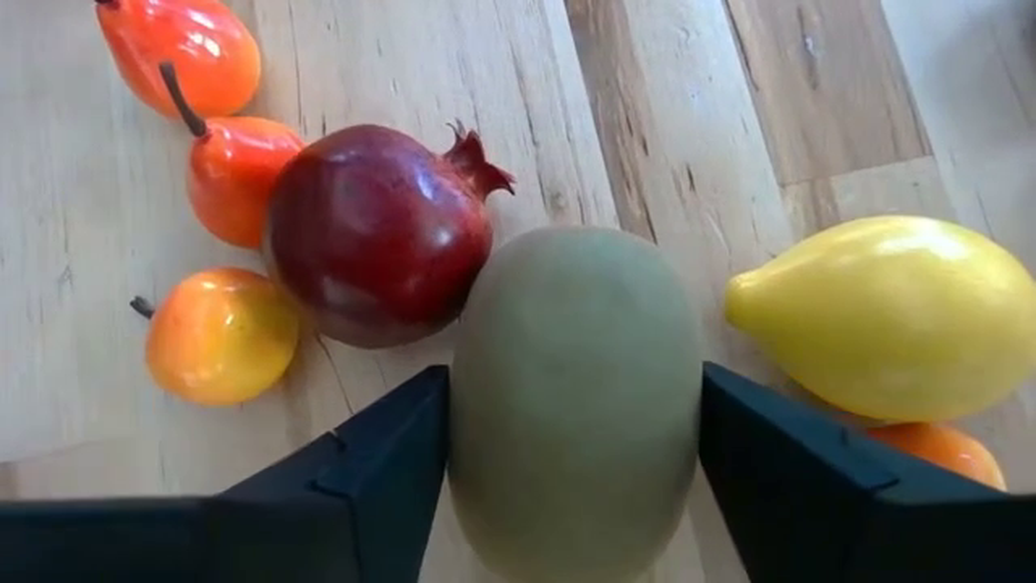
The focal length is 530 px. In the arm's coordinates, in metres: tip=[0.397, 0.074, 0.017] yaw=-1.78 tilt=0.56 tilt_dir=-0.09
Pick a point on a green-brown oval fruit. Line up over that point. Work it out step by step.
Green-brown oval fruit: pixel (577, 389)
Going straight down, the gripper lands at: (579, 381)
Gap right in the image ≈ -0.001 m
Gap up in the image ≈ -0.002 m
Image right, in the arm's axes = (cos(yaw), sin(yaw)) = (cos(-1.78), sin(-1.78)) = (-0.208, -0.978)
Image up, in the arm's axes = (-sin(yaw), cos(yaw)) = (0.978, -0.208)
Move = gap right * image right + gap up * image up = -0.001 * (-0.208, -0.978) + (-0.002) * (0.978, -0.208) = (-0.002, 0.001) m
Target = tip + move = (0.397, 0.074) + (-0.002, 0.001) = (0.395, 0.075) m
Distance to move = sqrt((-0.002)^2 + 0.001^2) = 0.002 m
Lined up to begin with (within 0.02 m)? 0.002 < 0.02, so yes
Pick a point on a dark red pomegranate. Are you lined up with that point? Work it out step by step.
Dark red pomegranate: pixel (376, 235)
Going straight down, the gripper lands at: (579, 381)
Gap right in the image ≈ -0.039 m
Gap up in the image ≈ 0.028 m
Image right, in the arm's axes = (cos(yaw), sin(yaw)) = (cos(-1.78), sin(-1.78)) = (-0.208, -0.978)
Image up, in the arm's axes = (-sin(yaw), cos(yaw)) = (0.978, -0.208)
Move = gap right * image right + gap up * image up = -0.039 * (-0.208, -0.978) + 0.028 * (0.978, -0.208) = (0.035, 0.032) m
Target = tip + move = (0.397, 0.074) + (0.035, 0.032) = (0.432, 0.106) m
Distance to move = sqrt(0.035^2 + 0.032^2) = 0.047 m
Lined up (within 0.02 m)? 0.047 >= 0.02, so no
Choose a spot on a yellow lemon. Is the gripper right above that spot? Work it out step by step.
Yellow lemon: pixel (899, 316)
Going straight down, the gripper lands at: (579, 381)
Gap right in the image ≈ 0.063 m
Gap up in the image ≈ 0.012 m
Image right, in the arm's axes = (cos(yaw), sin(yaw)) = (cos(-1.78), sin(-1.78)) = (-0.208, -0.978)
Image up, in the arm's axes = (-sin(yaw), cos(yaw)) = (0.978, -0.208)
Move = gap right * image right + gap up * image up = 0.063 * (-0.208, -0.978) + 0.012 * (0.978, -0.208) = (-0.001, -0.064) m
Target = tip + move = (0.397, 0.074) + (-0.001, -0.064) = (0.396, 0.010) m
Distance to move = sqrt((-0.001)^2 + (-0.064)^2) = 0.064 m
Lined up (within 0.02 m)? 0.064 >= 0.02, so no
